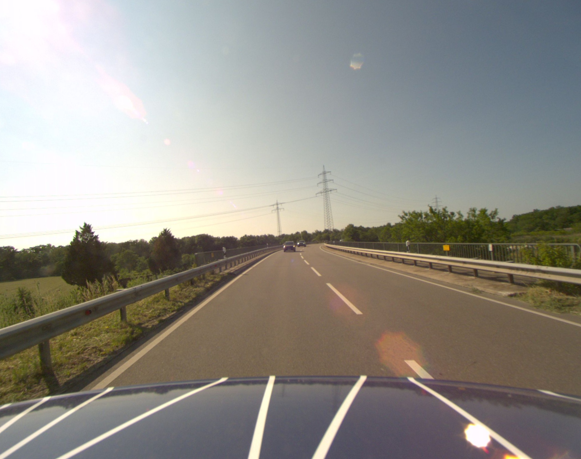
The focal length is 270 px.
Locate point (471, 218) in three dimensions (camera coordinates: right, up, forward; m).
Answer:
(17.93, 1.06, 28.37)

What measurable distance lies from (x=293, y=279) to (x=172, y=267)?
57.5 metres

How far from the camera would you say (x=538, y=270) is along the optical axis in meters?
7.04

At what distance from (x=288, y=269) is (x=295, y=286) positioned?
570 cm

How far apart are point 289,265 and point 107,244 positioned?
169 ft

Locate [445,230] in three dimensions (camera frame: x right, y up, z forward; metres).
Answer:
(14.69, -0.19, 26.98)

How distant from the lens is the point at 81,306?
655cm

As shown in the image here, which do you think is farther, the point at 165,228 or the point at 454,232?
the point at 165,228

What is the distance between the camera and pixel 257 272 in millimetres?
14024

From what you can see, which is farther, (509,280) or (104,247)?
(104,247)

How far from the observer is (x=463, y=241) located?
2526 cm

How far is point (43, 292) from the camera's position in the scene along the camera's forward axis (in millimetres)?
57429

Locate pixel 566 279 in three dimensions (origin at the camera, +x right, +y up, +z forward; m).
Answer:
(5.55, -1.02, 5.80)

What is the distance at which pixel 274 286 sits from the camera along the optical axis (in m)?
9.54

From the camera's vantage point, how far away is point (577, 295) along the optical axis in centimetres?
649

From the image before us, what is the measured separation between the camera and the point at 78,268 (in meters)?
47.7

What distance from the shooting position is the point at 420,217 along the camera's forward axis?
94.3ft

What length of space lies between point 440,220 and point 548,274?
22.0 meters

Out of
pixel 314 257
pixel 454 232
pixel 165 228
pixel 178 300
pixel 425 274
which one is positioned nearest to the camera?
pixel 178 300

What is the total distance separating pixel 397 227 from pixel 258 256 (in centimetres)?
1751

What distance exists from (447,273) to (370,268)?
4310 mm

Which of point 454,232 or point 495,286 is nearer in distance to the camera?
point 495,286

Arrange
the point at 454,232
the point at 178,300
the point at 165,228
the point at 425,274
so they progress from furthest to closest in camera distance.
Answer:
the point at 165,228
the point at 454,232
the point at 425,274
the point at 178,300
